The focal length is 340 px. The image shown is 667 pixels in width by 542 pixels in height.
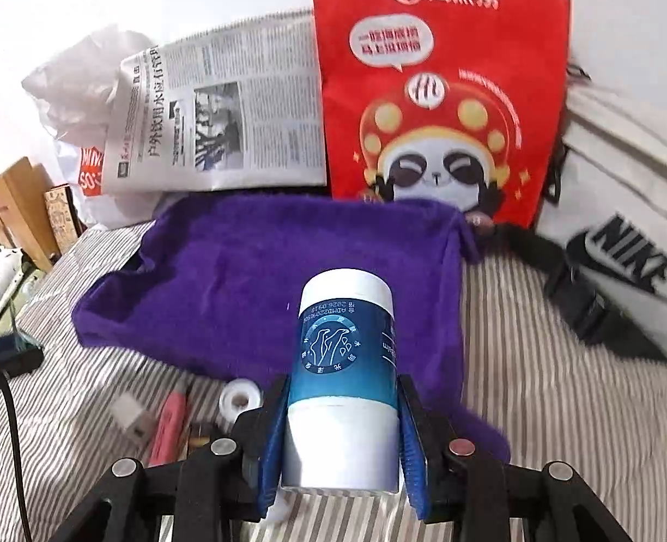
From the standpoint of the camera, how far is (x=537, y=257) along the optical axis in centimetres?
29.5

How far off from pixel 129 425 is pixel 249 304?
0.149 meters

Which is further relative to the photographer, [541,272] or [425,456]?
[541,272]

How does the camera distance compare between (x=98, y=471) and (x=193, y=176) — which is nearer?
(x=98, y=471)

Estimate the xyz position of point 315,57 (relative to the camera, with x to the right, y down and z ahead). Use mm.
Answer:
(-18, -206, 277)

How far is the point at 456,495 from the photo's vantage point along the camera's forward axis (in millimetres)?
57

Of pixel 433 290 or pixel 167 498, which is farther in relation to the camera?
pixel 433 290

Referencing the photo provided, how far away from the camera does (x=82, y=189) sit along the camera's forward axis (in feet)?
1.241

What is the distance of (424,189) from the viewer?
323mm

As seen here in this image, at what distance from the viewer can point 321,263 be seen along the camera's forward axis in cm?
32.5

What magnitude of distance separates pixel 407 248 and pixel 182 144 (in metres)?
0.281

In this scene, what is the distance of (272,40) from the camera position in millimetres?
273

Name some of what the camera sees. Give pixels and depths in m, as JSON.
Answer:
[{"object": "striped quilt", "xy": [581, 418], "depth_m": 0.184}]

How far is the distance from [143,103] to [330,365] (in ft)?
1.334

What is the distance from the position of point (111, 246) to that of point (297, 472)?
46.9 cm

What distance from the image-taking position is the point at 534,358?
0.231 m

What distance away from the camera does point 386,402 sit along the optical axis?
8.9cm

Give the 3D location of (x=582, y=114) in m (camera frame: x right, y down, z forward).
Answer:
(0.215, -0.145, 0.212)
